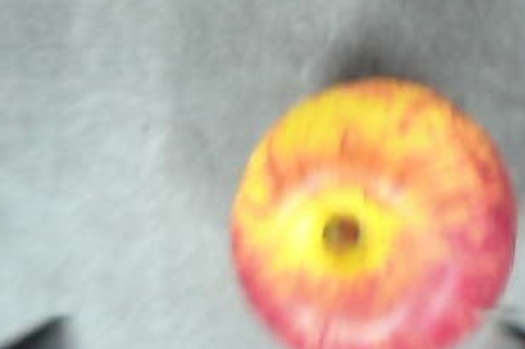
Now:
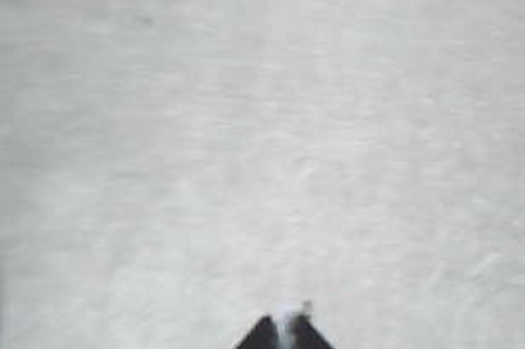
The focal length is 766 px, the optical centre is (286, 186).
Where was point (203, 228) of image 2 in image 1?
[39, 231]
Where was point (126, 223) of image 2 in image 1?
out of view
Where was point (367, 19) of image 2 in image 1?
out of view
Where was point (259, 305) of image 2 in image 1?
[125, 319]
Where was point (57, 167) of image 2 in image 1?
out of view
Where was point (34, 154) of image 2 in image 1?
out of view
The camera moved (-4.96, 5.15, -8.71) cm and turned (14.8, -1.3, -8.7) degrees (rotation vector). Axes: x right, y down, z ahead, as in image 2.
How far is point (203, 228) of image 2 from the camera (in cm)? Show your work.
Same point in image 1: (39, 231)
Lens distortion: small
Corrected for the turn = (39, 231) rotated by (-14.8, 1.3, 8.7) degrees = (28, 396)
Disparity in x = 28 - 203 = -175 px
Pixels from centre = 28 - 286 = -258 px
Depth = (focal length · move right - pixels from centre · move ahead) / disparity = (766 · (-4.96) - (-258) · (-8.71)) / (-175) = (-3799.36 - 2247.18) / (-175) = -6046.54 / (-175) = 34.6 cm
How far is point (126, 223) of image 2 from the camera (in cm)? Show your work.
Same point in image 1: out of view, so can't triangulate
Depth by eye ≈ 35.5 cm
